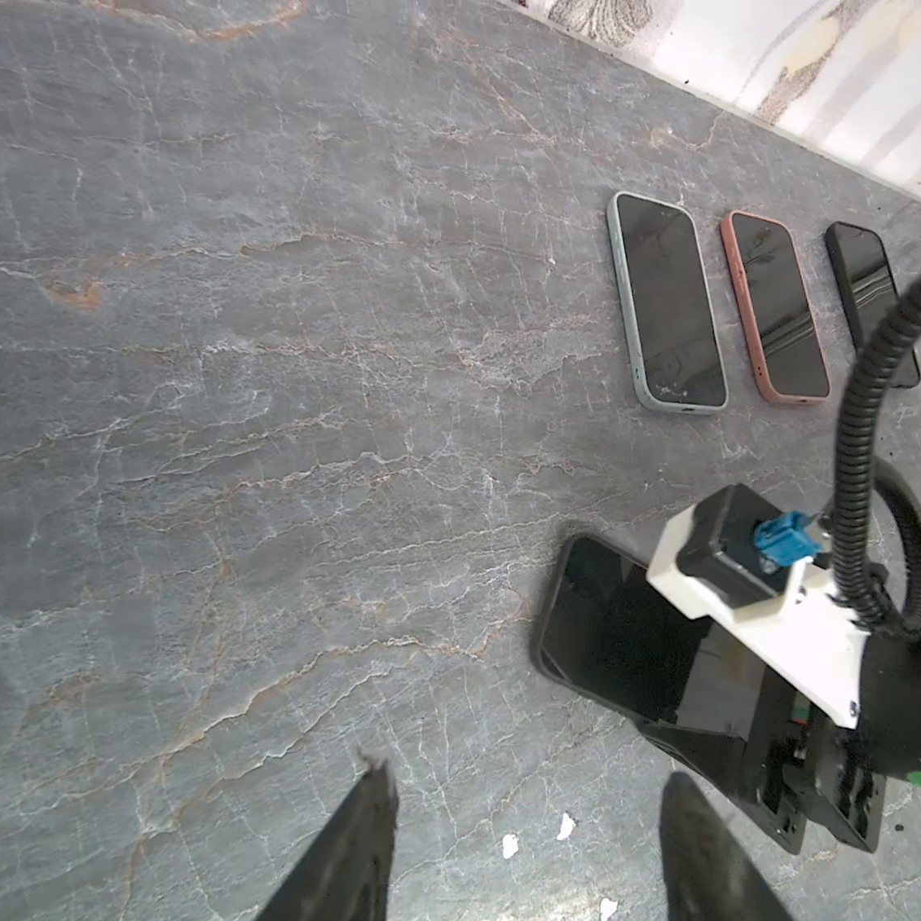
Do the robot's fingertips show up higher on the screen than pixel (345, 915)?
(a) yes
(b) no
a
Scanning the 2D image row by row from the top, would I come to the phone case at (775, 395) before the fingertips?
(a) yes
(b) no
a
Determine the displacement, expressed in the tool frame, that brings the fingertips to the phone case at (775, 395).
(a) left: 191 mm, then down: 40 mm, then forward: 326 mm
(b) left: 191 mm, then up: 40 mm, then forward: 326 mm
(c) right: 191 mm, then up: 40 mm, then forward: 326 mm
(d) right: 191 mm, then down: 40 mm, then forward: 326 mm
d
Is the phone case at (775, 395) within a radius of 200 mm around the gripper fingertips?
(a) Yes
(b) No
b
